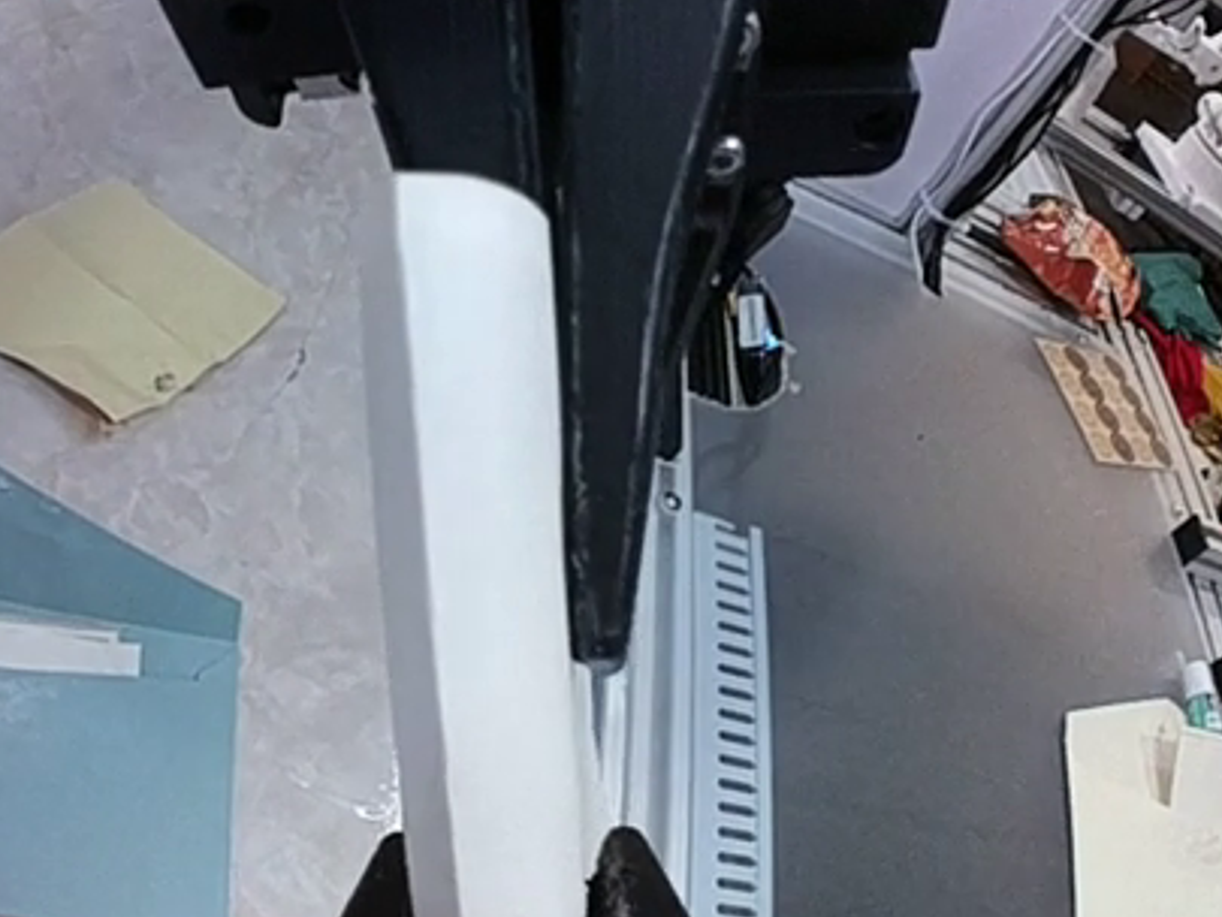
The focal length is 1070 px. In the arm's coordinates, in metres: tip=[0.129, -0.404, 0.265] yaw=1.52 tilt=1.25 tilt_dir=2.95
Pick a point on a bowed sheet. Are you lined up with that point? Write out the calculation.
Bowed sheet: pixel (481, 613)
Going straight down, the gripper lands at: (511, 870)
Error right in the picture ≈ -0.015 m
Error up in the picture ≈ 0.007 m
Picture right, in the arm's axes = (cos(yaw), sin(yaw)) = (cos(1.52), sin(1.52)) = (0.051, 0.999)
Picture up, in the arm's axes = (-sin(yaw), cos(yaw)) = (-0.999, 0.051)
Move = error right × picture right + error up × picture up = -0.015 × (0.051, 0.999) + 0.007 × (-0.999, 0.051) = (-0.008, -0.015) m
Goal = tip + move = (0.129, -0.404) + (-0.008, -0.015) = (0.121, -0.419) m
Distance to move = √((-0.008)² + (-0.015)²) = 0.017 m
Lined up (within 0.02 m)? 0.017 < 0.02, so yes
